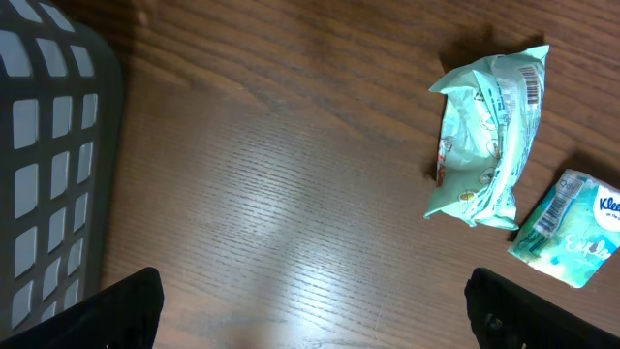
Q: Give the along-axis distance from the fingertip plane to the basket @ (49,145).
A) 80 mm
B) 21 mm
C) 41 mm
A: A)
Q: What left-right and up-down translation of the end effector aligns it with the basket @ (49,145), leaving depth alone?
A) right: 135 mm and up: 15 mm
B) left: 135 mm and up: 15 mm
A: B)
